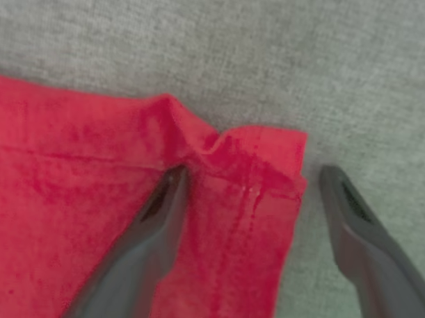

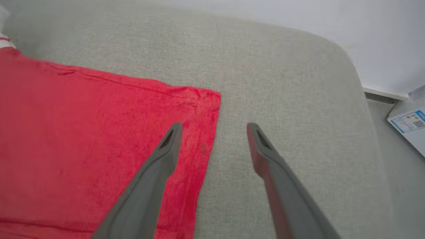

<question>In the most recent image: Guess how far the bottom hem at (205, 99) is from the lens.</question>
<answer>around 21.9 centimeters</answer>
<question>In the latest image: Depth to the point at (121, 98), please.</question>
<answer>around 20.8 centimeters</answer>
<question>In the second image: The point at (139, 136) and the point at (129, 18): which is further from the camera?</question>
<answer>the point at (129, 18)</answer>
